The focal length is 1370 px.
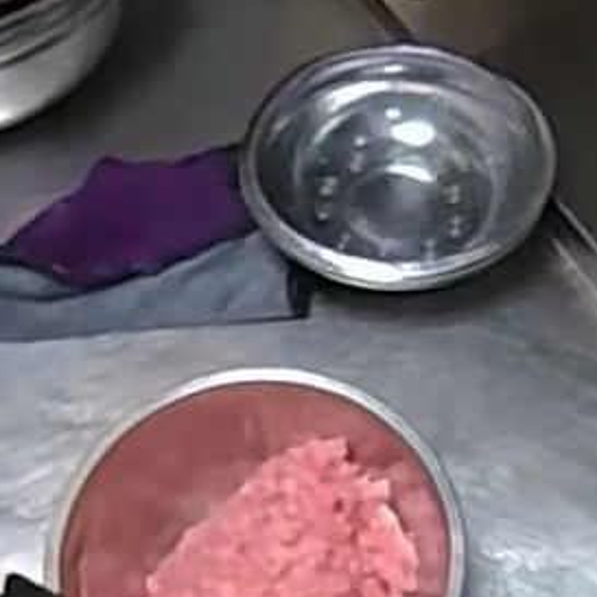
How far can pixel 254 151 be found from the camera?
0.826m

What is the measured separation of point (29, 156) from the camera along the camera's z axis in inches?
34.76

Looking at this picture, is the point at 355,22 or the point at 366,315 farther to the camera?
the point at 355,22

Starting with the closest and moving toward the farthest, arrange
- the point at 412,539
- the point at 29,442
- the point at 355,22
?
the point at 412,539 < the point at 29,442 < the point at 355,22

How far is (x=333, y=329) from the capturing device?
0.799 metres

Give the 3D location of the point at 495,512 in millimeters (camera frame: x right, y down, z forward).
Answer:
(105, 114, 727)

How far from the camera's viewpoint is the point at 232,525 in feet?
2.207

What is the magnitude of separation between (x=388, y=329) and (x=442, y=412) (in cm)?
6.6

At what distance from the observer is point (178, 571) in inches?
27.00

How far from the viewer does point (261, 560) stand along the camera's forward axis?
0.663 meters

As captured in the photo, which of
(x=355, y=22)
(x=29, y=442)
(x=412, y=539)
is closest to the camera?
(x=412, y=539)

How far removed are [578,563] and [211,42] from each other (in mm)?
404

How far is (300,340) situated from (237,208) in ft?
0.305

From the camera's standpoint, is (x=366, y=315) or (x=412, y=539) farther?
(x=366, y=315)

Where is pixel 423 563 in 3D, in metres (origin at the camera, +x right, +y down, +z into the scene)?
(0.063, 0.134, 0.693)

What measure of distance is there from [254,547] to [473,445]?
0.487 ft

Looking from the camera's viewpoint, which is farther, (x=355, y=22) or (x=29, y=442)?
(x=355, y=22)

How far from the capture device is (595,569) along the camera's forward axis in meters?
0.709

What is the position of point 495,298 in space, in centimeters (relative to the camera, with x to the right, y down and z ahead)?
(11.6, 0.0, 80.2)

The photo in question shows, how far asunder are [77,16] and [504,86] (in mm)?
253

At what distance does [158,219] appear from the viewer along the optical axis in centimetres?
80.9

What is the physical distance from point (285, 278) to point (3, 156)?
216mm

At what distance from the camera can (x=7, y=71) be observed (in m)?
0.819
